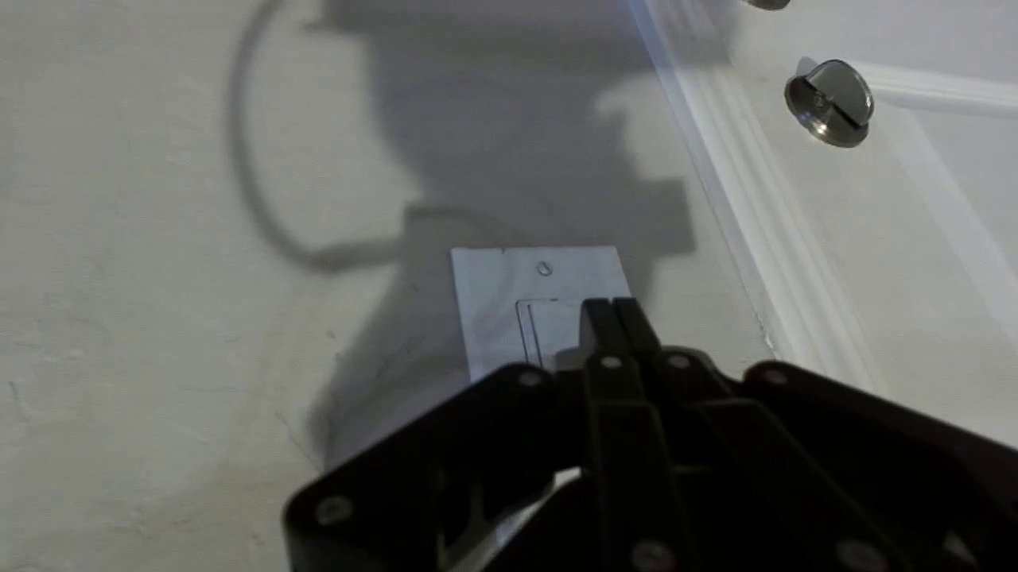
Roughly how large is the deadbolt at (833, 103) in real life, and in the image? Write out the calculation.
Real size ≈ 5.8 cm
Opposite edges: (809, 71), (861, 141)
Size in pixels = √((861 - 809)² + (141 - 71)²) = 87 px
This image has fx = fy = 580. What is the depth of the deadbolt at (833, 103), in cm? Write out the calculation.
Depth = focal length · real size / size in pixels = 580 · 5.8 / 87 = 38.7 cm
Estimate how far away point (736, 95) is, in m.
0.353
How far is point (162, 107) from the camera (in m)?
0.242
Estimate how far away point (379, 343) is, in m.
0.221
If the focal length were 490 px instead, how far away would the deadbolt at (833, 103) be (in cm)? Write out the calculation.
Depth = focal length · real size / size in pixels = 490 · 5.8 / 87 = 32.7 cm
